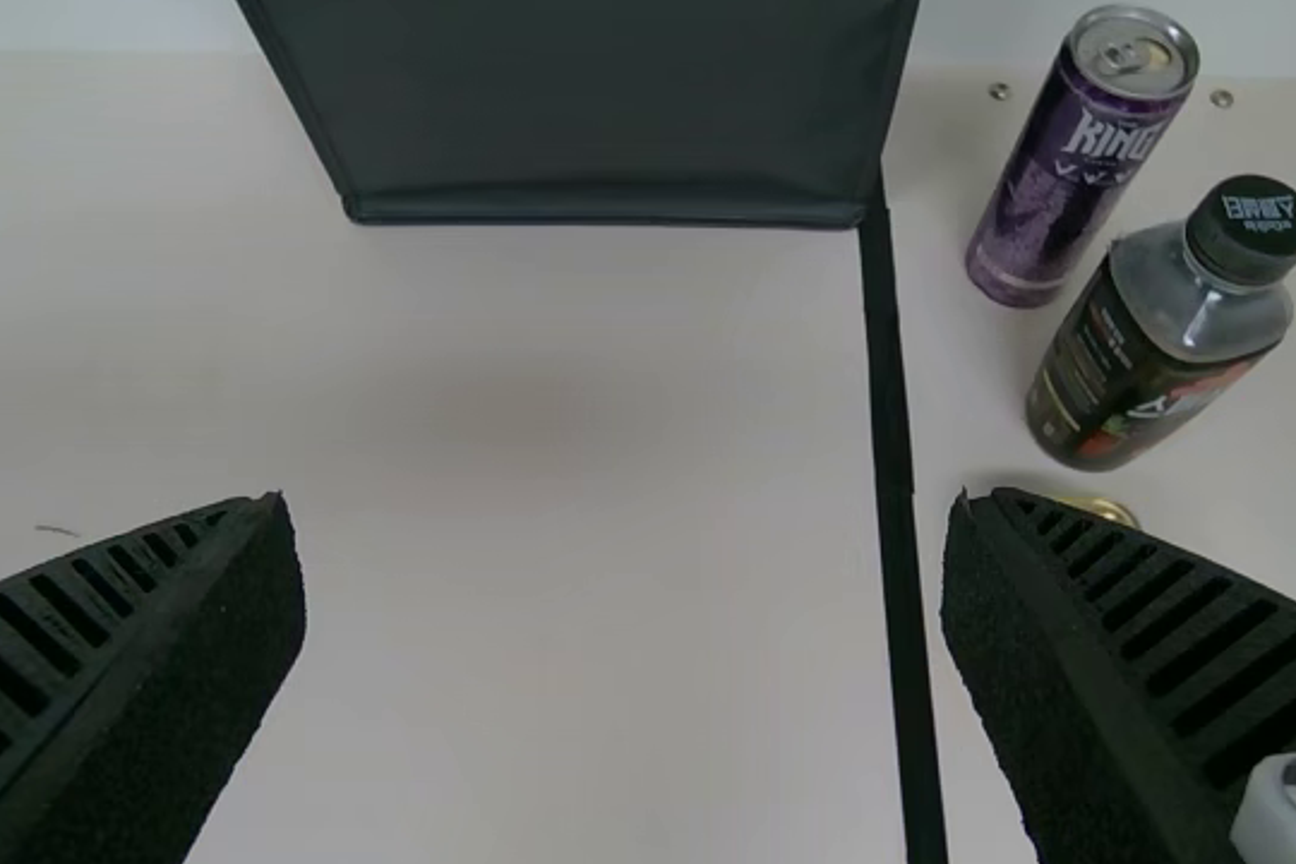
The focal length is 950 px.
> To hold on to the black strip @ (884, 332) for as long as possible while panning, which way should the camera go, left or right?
right
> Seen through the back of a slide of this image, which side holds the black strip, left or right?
left
